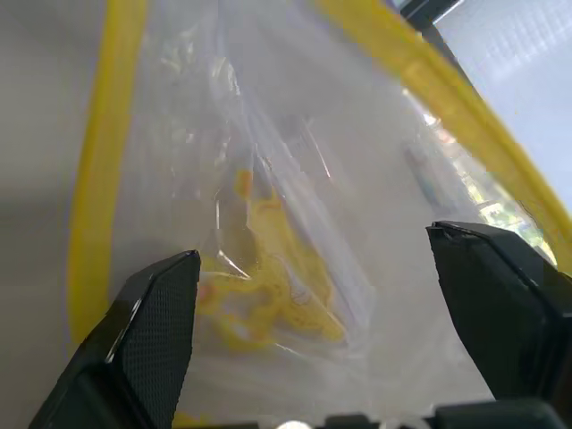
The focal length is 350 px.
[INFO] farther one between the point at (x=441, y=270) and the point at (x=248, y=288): point at (x=248, y=288)
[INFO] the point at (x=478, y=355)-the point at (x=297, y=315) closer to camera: point at (x=478, y=355)
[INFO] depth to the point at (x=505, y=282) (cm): 7
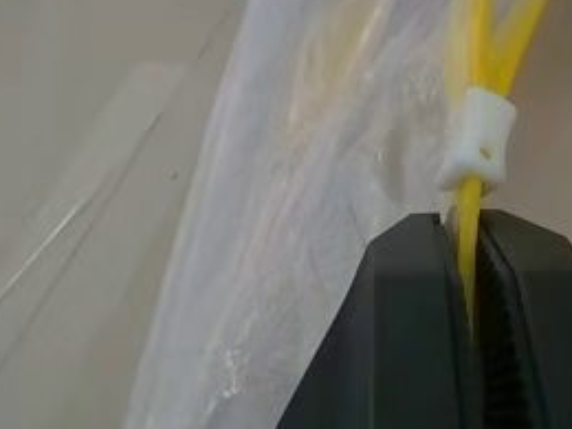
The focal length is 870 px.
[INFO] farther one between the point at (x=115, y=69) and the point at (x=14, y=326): point at (x=115, y=69)
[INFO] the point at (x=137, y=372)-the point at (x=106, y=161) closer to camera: point at (x=137, y=372)
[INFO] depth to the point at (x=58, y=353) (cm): 24
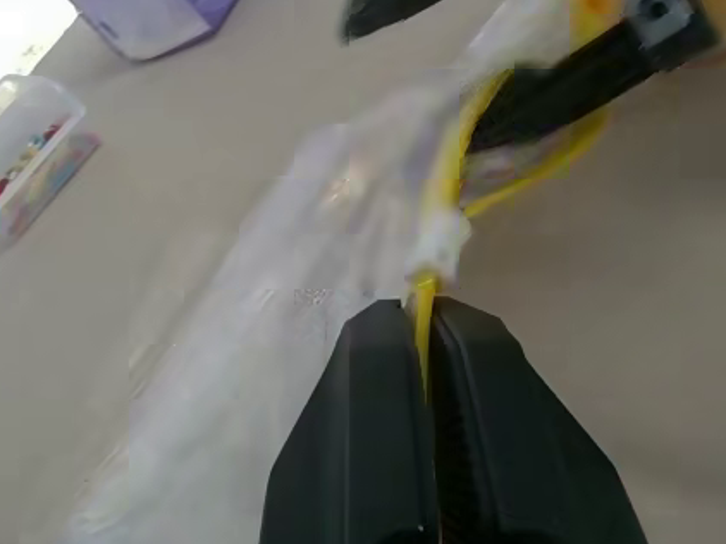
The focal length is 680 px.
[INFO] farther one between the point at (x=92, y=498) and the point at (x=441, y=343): point at (x=92, y=498)
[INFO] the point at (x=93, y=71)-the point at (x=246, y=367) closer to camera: point at (x=246, y=367)
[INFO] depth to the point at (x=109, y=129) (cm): 42
